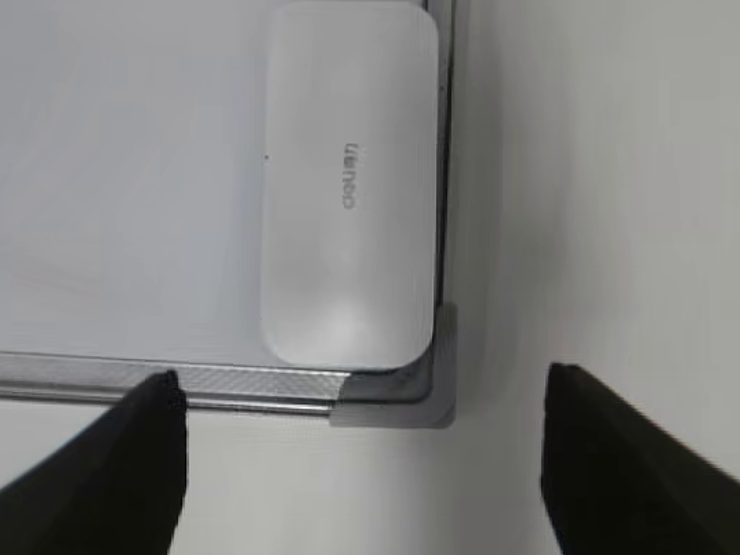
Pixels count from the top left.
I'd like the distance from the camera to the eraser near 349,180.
Approximately 9.4 inches.
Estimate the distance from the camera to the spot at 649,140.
Approximately 10.7 inches.
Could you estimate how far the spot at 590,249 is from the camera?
Approximately 10.6 inches.
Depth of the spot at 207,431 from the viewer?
Approximately 10.5 inches.
